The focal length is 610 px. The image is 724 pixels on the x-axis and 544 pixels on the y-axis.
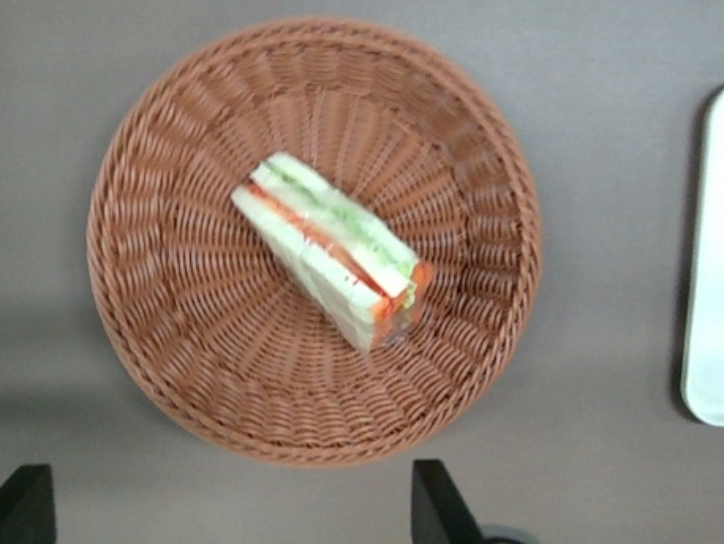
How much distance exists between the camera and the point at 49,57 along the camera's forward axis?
40.5cm

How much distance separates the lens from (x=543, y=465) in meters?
0.498

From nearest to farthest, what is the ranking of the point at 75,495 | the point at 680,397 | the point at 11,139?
the point at 11,139
the point at 75,495
the point at 680,397

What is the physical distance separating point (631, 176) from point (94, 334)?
0.414 m

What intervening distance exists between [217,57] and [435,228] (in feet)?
0.613

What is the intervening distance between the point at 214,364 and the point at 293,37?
0.231m

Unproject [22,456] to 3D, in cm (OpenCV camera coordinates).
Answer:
(-25.9, 14.1, 45.1)

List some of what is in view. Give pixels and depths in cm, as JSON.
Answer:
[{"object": "round reddish-brown basket", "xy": [169, 332], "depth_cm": 42.2}, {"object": "sandwich", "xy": [337, 250], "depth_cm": 34.5}]

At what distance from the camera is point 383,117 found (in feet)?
1.395

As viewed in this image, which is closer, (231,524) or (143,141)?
(143,141)

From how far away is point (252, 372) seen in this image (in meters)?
0.446

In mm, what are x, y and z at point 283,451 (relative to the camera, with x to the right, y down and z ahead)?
(-53, 120, 410)

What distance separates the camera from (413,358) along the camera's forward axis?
1.491 ft

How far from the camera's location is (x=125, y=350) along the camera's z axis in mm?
388

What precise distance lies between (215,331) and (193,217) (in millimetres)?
83

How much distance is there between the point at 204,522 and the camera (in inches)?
18.71

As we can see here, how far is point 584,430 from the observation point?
0.497 meters

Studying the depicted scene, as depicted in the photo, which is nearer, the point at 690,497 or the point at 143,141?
the point at 143,141
